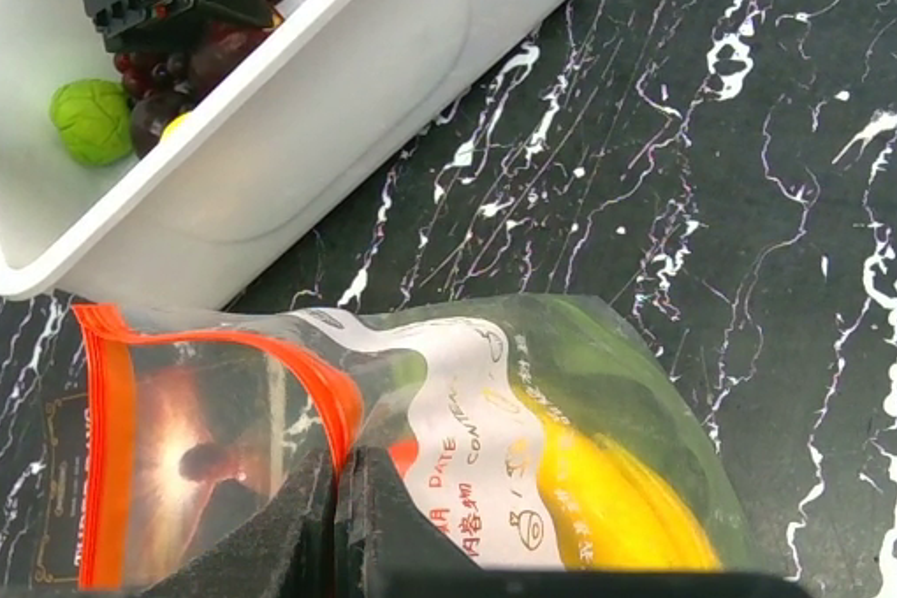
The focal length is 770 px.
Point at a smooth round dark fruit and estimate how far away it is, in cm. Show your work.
Location: (160, 106)
Edges: (132, 140), (173, 92)
Span in pixels = √((173 - 132)² + (140 - 92)²) = 63 px
Actual span ≈ 4.7 cm
Distance from the camera = focal length × actual span / span in pixels = 770 × 4.7 / 63 = 57.4 cm
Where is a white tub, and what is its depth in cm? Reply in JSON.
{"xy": [160, 229], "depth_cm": 44.3}
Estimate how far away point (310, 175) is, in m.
0.47
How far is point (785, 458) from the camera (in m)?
0.35
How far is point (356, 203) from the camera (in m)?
0.52
